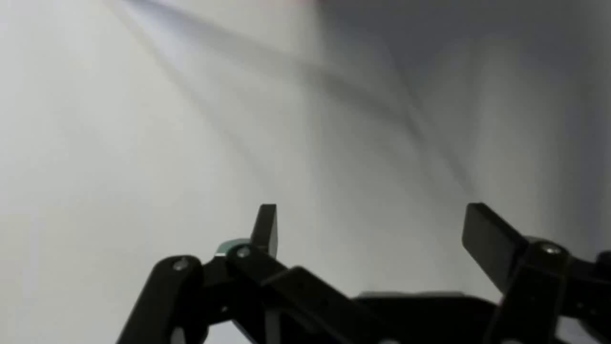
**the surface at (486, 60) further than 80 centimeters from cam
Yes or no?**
no

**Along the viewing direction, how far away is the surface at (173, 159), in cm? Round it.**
The surface at (173, 159) lies at roughly 30 centimeters from the camera.

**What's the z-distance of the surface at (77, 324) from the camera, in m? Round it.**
Along the camera's viewing axis, the surface at (77, 324) is 0.33 meters out.

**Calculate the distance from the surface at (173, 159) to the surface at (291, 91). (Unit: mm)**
The actual distance between the surface at (173, 159) and the surface at (291, 91) is close to 117 millimeters.

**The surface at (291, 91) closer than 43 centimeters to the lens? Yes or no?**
yes

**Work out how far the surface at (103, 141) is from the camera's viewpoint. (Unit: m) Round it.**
The z-distance from the camera to the surface at (103, 141) is 0.29 meters.

